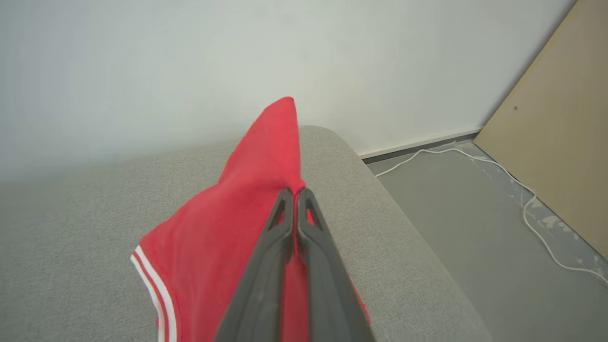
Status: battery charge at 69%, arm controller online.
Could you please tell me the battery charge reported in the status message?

The battery charge is reported as 69%.

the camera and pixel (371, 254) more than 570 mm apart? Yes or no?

No.

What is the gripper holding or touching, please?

A red cloth with white stripes

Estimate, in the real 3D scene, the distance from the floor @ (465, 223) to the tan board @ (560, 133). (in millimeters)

402

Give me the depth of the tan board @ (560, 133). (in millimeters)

664

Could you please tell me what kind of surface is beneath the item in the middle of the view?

A grey, fabric-like surface

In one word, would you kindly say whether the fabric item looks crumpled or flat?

Crumpled

